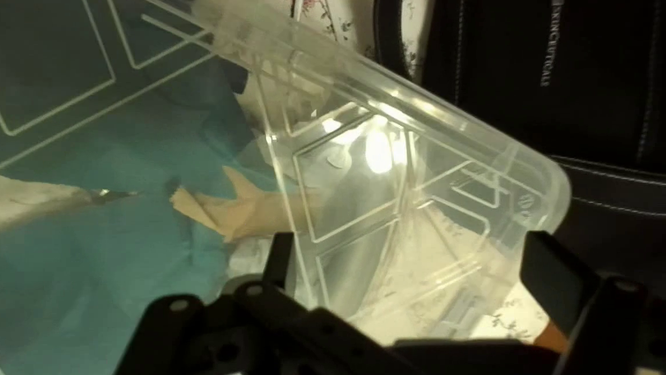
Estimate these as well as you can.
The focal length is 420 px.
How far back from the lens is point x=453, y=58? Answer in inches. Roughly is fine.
Depth: 19 in.
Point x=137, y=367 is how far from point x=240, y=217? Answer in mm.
Roughly 202 mm in a straight line.
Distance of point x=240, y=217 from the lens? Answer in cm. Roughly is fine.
The camera is 29 cm from point x=240, y=217.
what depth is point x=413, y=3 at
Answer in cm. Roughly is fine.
The depth is 52 cm.
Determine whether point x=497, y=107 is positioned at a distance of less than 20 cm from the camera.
Nope
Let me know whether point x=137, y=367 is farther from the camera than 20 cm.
Nope
